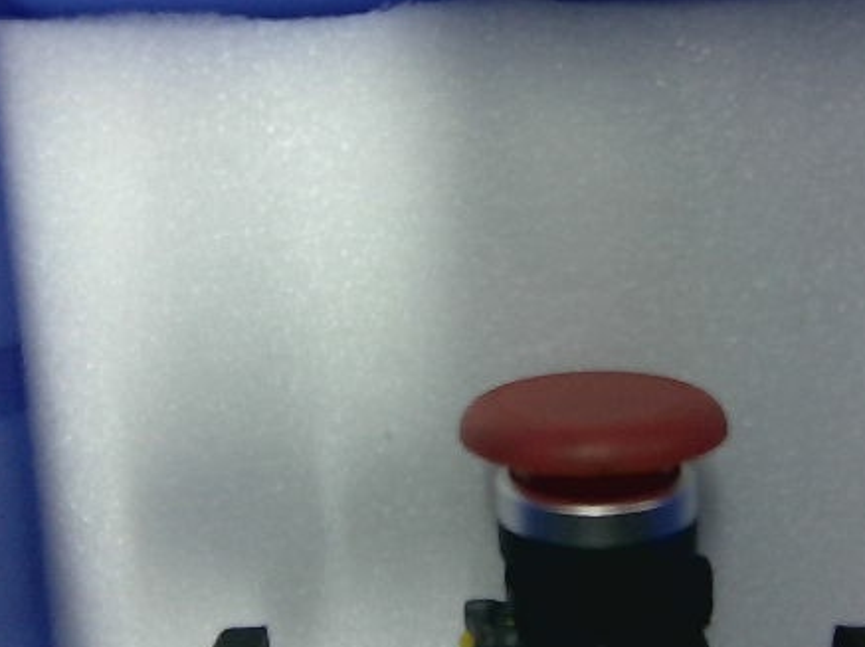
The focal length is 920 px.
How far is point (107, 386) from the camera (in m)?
0.17
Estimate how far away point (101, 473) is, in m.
0.18
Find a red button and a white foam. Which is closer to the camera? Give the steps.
Red button: at (573, 422), depth ≈ 14.6 cm
White foam: at (305, 232), depth ≈ 17.2 cm
Depths: 14.6 < 17.2
Answer: red button
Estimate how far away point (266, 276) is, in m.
0.17
